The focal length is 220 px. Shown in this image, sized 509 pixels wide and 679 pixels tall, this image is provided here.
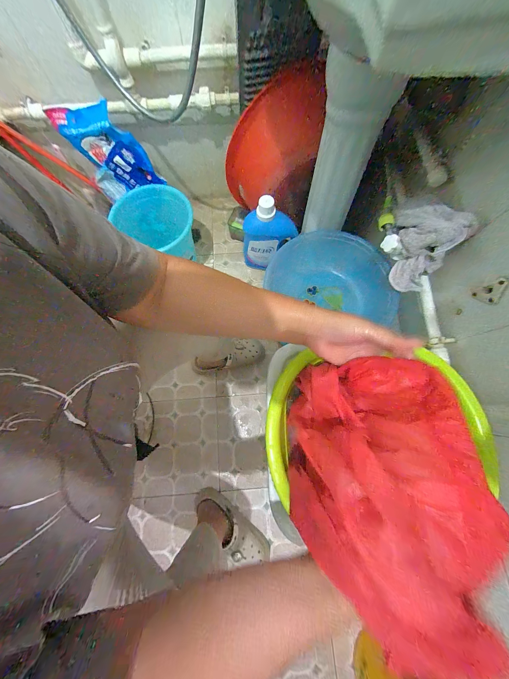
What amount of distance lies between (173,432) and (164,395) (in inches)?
5.32

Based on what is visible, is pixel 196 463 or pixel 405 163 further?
pixel 196 463

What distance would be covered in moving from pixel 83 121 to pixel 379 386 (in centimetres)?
101.5

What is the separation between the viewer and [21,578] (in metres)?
0.158

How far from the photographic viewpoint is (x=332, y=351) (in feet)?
0.999

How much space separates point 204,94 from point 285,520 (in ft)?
3.513

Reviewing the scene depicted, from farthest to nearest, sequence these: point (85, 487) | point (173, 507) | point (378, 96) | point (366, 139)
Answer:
1. point (173, 507)
2. point (366, 139)
3. point (378, 96)
4. point (85, 487)

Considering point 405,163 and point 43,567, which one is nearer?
point 43,567

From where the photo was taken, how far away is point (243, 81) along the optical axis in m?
0.617

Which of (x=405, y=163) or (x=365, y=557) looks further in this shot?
(x=405, y=163)

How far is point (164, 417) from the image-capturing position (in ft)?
2.616

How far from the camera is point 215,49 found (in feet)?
1.901

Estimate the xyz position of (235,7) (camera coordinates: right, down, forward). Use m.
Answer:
(-0.043, -0.744, 0.504)

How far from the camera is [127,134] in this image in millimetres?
648

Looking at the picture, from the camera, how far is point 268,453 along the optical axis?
1.169 ft

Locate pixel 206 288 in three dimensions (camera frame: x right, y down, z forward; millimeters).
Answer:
(-64, -68, 300)

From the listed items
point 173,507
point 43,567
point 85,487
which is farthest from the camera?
point 173,507

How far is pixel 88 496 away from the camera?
212mm

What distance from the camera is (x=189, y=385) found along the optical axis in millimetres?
822

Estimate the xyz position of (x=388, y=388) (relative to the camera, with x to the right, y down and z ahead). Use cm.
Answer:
(15.9, 5.8, 26.7)

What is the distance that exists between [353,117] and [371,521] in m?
0.670

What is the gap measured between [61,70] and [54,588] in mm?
1129

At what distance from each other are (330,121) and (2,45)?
88.5cm
